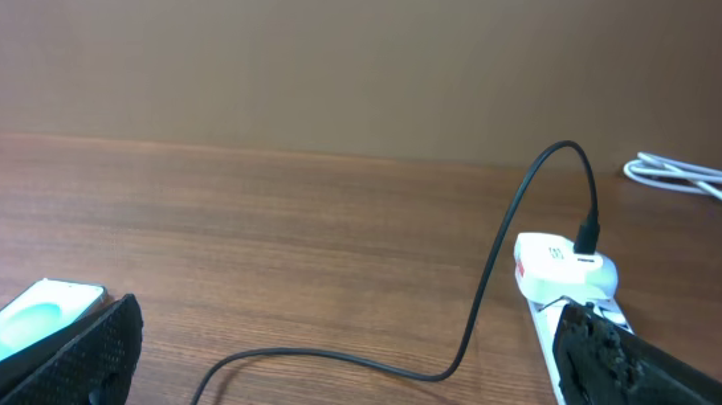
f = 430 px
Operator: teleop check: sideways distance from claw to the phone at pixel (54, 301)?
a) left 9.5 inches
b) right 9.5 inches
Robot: a) left 9.5 inches
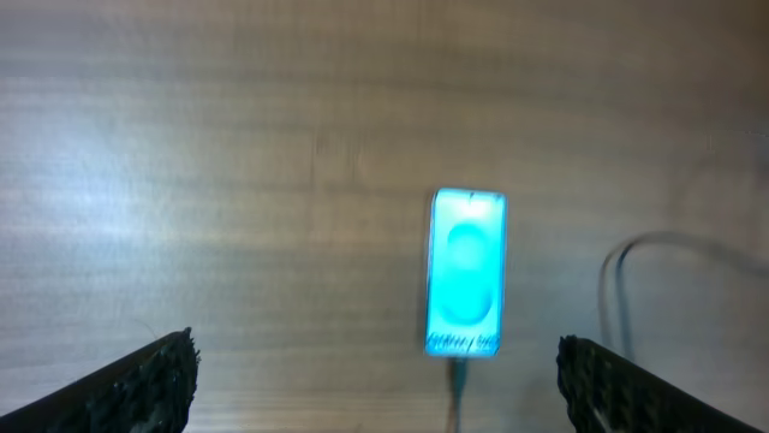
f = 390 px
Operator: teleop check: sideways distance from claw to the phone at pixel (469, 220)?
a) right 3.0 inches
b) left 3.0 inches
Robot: a) right 3.0 inches
